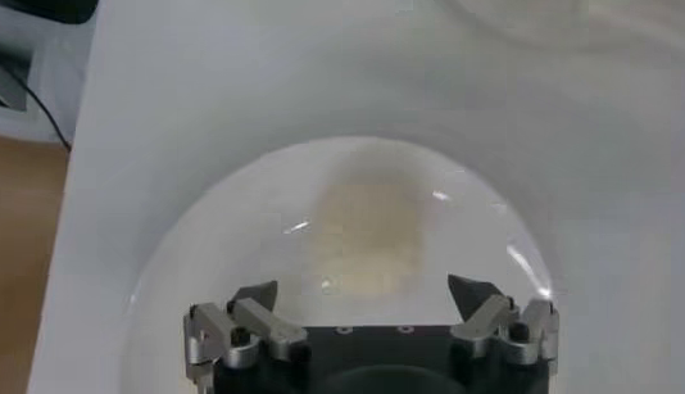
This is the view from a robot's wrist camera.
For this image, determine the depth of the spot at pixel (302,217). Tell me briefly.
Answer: I'd say 30.4 cm.
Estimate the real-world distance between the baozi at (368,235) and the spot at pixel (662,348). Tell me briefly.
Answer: Somewhere around 29.8 cm.
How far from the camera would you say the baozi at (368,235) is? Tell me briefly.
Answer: I'd estimate 31.4 cm.
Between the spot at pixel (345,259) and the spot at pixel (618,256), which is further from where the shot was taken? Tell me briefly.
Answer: The spot at pixel (618,256), by depth.
